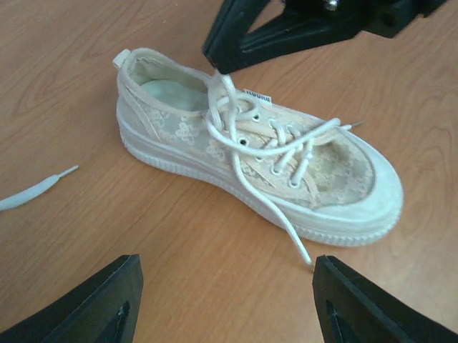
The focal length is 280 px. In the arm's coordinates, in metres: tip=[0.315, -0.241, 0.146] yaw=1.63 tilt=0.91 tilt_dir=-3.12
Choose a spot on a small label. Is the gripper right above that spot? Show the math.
Small label: at (261, 96)
Spot straight below the gripper: (220, 297)
Offset right in the picture ≈ 0.031 m
Offset up in the picture ≈ 0.143 m
Picture right, in the arm's axes = (cos(yaw), sin(yaw)) = (cos(1.63), sin(1.63)) = (-0.059, 0.998)
Picture up, in the arm's axes = (-sin(yaw), cos(yaw)) = (-0.998, -0.059)
Move = offset right × picture right + offset up × picture up = 0.031 × (-0.059, 0.998) + 0.143 × (-0.998, -0.059) = (-0.145, 0.023) m
New position = tip + move = (0.315, -0.241) + (-0.145, 0.023) = (0.170, -0.218) m
Distance to move = √((-0.145)² + 0.023²) = 0.147 m
Lined up (within 0.02 m)? 0.147 ≥ 0.02, so no
